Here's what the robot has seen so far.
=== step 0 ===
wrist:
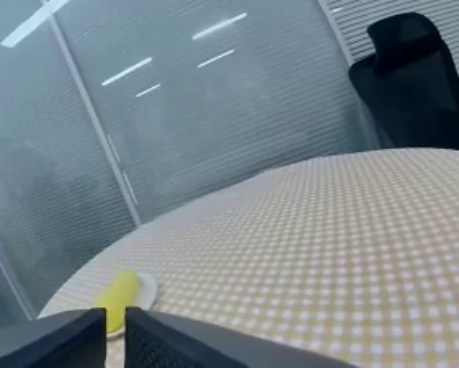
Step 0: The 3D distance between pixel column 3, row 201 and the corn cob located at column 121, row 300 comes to 127.2cm.
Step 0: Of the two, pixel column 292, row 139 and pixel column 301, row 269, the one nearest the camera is pixel column 301, row 269.
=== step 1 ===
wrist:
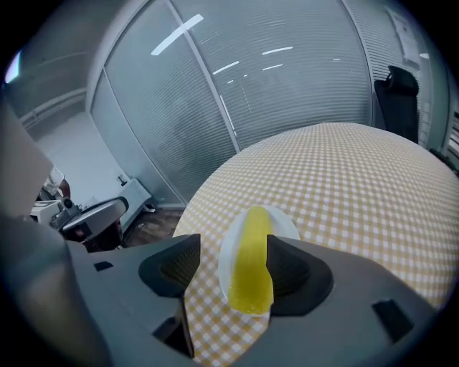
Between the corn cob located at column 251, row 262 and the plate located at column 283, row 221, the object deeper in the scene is the plate.
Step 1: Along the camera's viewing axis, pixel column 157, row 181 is 138.9cm out.
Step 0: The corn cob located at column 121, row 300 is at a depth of 33.6cm.
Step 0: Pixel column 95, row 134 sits 97.6cm from the camera.
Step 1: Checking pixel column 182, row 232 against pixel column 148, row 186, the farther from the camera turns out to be pixel column 148, row 186.
